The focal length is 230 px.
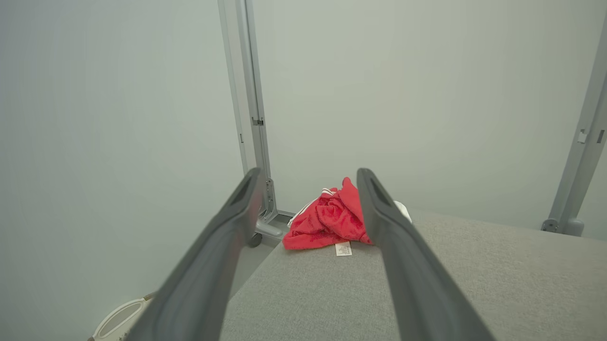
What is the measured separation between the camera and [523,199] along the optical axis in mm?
607

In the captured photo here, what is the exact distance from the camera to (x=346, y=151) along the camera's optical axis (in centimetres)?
76.4

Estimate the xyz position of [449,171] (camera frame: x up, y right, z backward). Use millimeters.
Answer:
(-22, 422, -662)

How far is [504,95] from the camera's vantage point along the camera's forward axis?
56.3 cm

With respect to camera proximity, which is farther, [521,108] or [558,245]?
[521,108]

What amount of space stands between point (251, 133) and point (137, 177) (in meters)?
0.416

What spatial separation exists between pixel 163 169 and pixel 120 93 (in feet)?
0.602

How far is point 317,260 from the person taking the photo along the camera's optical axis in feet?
1.181

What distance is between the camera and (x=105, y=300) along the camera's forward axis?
0.457 m

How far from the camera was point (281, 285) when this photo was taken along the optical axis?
32.4cm

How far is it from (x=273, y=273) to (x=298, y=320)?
8.9 centimetres

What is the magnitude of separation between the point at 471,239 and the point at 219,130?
64.8 cm

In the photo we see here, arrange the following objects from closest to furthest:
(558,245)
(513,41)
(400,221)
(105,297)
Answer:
(400,221), (558,245), (105,297), (513,41)

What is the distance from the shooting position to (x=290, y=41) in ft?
2.349

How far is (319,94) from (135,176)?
54.3cm

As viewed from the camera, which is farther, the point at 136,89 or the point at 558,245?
the point at 136,89

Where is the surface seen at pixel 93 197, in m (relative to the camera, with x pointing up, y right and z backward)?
(-0.065, -0.397, -0.421)

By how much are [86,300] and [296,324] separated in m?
0.453

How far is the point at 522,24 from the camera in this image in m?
0.508

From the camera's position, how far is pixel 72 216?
1.297ft

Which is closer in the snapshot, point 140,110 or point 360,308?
point 360,308

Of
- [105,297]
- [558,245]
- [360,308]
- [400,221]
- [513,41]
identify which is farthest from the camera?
[513,41]

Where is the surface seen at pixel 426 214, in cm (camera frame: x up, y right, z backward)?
(-10.1, 24.1, -45.3)
